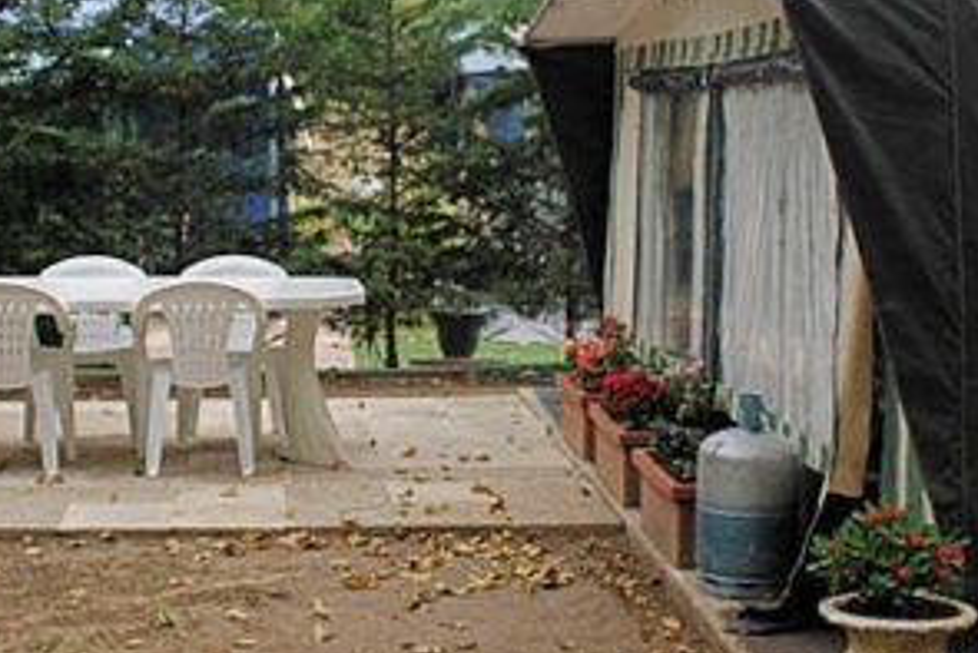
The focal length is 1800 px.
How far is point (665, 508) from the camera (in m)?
5.645
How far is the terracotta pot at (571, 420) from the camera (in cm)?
765.2
